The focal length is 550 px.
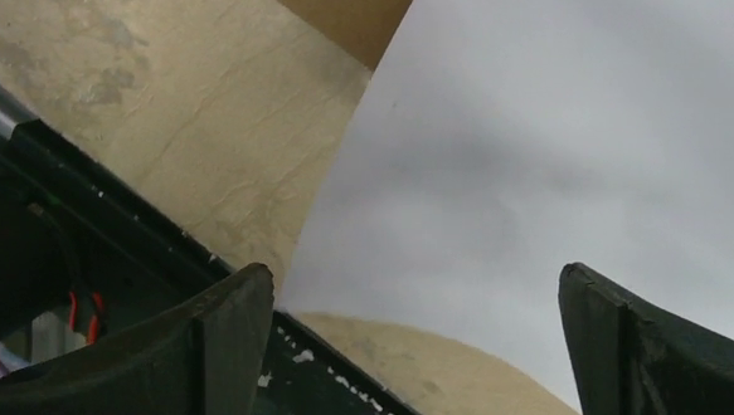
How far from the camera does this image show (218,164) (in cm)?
24.0

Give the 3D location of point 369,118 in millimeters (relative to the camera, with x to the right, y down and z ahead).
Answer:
(1, -33, 206)

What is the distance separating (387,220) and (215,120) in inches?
3.19

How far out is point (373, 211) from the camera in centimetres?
22.3

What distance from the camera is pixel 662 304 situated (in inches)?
7.67

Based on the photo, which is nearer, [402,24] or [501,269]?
[402,24]

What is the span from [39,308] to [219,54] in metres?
0.15

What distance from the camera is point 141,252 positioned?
0.881ft

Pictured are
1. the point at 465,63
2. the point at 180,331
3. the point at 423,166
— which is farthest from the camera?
the point at 423,166

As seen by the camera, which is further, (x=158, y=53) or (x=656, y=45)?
(x=158, y=53)

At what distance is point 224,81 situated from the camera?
0.22m

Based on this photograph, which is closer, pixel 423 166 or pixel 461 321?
pixel 423 166

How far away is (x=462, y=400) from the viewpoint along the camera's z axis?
250 mm

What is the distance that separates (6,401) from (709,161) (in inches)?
7.44

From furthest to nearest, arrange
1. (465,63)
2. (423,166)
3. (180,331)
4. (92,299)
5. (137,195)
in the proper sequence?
(92,299) > (137,195) > (423,166) > (465,63) > (180,331)

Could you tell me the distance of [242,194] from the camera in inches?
9.53

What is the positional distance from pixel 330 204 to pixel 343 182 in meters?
0.01

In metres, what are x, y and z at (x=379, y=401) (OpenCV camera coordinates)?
(0.007, 0.096, 0.267)

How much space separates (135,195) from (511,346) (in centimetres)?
18.3

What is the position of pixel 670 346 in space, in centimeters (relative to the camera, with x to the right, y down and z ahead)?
(4.9, 2.2, 8.3)

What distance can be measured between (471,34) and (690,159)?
84mm

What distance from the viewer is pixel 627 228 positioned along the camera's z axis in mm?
188

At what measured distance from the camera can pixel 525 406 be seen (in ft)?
0.78
